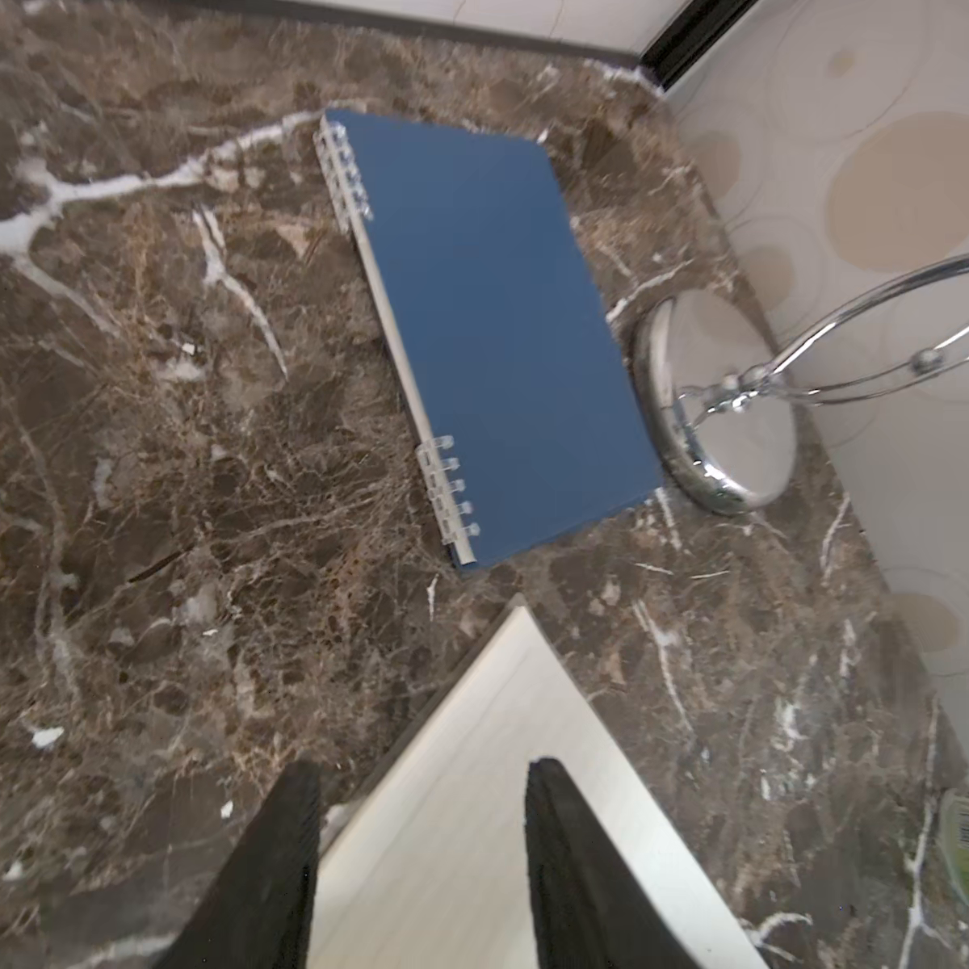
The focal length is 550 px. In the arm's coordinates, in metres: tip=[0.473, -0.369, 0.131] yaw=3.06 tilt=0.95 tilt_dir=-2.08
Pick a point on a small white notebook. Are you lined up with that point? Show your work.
Small white notebook: at (424, 886)
Going straight down, the gripper lands at: (258, 750)
Offset right in the picture ≈ 0.065 m
Offset up in the picture ≈ -0.044 m
Picture right, in the arm's axes = (cos(yaw), sin(yaw)) = (cos(3.06), sin(3.06)) = (-0.997, 0.082)
Picture up, in the arm's axes = (-sin(yaw), cos(yaw)) = (-0.082, -0.997)
Move = offset right × picture right + offset up × picture up = 0.065 × (-0.997, 0.082) + (-0.044) × (-0.082, -0.997) = (-0.061, 0.049) m
Goal = tip + move = (0.473, -0.369) + (-0.061, 0.049) = (0.412, -0.320) m
Distance to move = √((-0.061)² + 0.049²) = 0.078 m
Lined up (within 0.02 m)? 0.078 ≥ 0.02, so no
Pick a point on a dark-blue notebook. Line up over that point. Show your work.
Dark-blue notebook: at (537, 459)
Going straight down, the gripper lands at: (258, 750)
Offset right in the picture ≈ 0.119 m
Offset up in the picture ≈ 0.119 m
Picture right, in the arm's axes = (cos(yaw), sin(yaw)) = (cos(3.06), sin(3.06)) = (-0.997, 0.082)
Picture up, in the arm's axes = (-sin(yaw), cos(yaw)) = (-0.082, -0.997)
Move = offset right × picture right + offset up × picture up = 0.119 × (-0.997, 0.082) + 0.119 × (-0.082, -0.997) = (-0.128, -0.109) m
Goal = tip + move = (0.473, -0.369) + (-0.128, -0.109) = (0.345, -0.478) m
Distance to move = √((-0.128)² + (-0.109)²) = 0.168 m
Lined up to begin with (within 0.02 m)? 0.168 ≥ 0.02, so no
